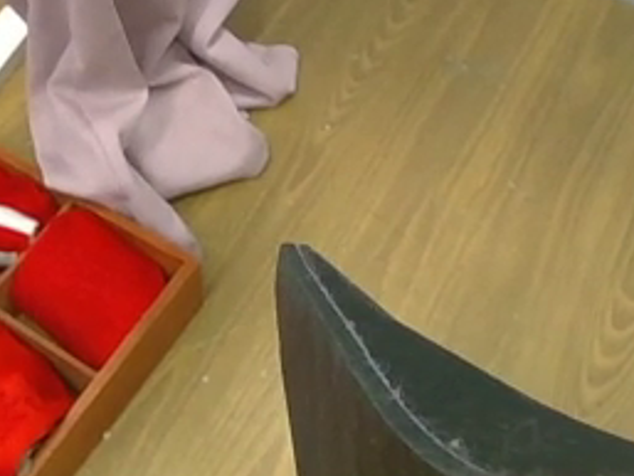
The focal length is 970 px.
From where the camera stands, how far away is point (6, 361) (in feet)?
1.62

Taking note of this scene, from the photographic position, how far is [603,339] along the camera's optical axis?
594 mm

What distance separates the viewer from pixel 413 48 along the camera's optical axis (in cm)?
71.6

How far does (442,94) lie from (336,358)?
0.61m

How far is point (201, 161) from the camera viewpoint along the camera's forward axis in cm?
62.6

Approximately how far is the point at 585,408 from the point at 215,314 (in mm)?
212

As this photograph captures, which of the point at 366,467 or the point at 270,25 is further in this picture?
the point at 270,25

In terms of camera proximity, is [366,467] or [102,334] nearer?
[366,467]

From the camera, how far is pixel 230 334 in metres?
0.58

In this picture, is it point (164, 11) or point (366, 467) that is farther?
point (164, 11)

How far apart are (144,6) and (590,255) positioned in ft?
1.03

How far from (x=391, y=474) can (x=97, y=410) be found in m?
0.46

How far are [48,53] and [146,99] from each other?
0.10m

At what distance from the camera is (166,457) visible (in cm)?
53.6

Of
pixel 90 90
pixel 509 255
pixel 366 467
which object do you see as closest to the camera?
pixel 366 467

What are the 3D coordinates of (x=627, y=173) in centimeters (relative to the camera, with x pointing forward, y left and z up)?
(66.2, -19.8, 4.3)

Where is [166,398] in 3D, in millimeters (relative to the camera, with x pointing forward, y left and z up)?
(554, 86, -91)

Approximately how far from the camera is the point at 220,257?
1.994ft

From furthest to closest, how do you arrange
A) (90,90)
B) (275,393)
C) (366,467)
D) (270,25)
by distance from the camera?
(270,25)
(275,393)
(90,90)
(366,467)

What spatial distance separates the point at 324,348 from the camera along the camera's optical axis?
10.9 cm

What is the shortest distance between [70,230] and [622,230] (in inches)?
13.44

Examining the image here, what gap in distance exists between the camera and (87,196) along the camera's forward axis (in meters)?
0.55

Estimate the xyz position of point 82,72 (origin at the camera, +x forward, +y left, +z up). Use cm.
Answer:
(51.0, 12.7, 9.0)
